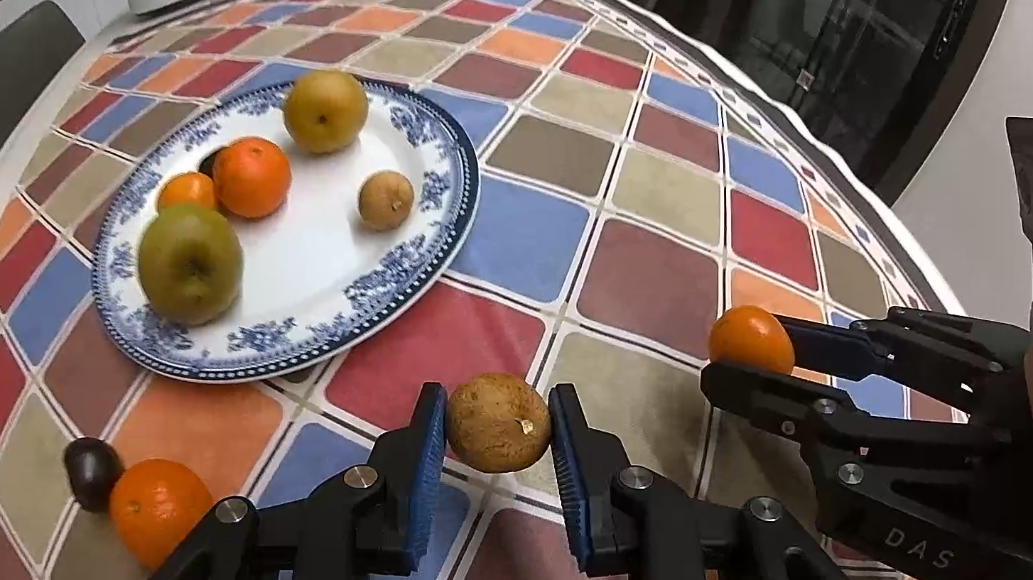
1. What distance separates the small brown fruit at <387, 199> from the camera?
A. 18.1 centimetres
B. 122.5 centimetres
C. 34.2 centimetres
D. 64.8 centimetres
A
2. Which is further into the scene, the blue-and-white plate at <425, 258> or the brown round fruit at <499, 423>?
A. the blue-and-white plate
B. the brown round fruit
A
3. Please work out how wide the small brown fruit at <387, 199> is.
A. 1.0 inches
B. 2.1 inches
A
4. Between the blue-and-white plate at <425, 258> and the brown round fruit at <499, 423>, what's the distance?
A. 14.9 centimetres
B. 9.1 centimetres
B
